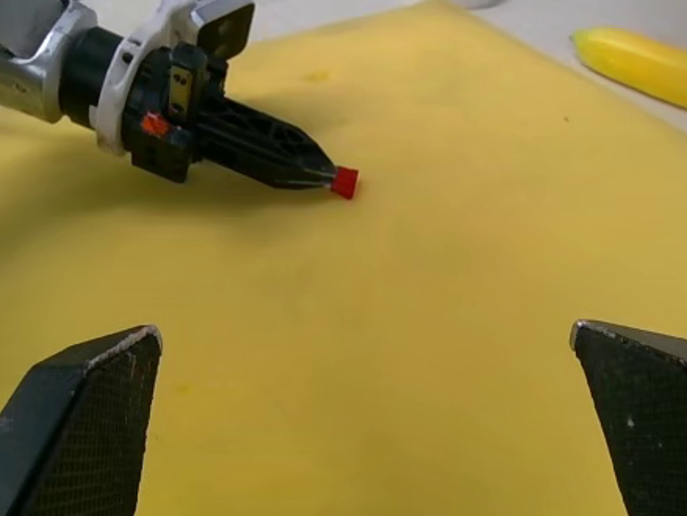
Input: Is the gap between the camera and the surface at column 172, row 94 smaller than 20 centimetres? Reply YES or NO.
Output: NO.
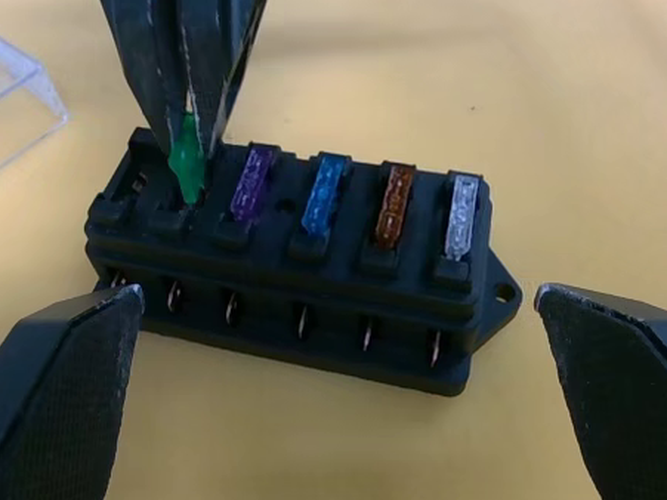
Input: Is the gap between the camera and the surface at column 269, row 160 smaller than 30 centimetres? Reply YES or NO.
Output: YES.
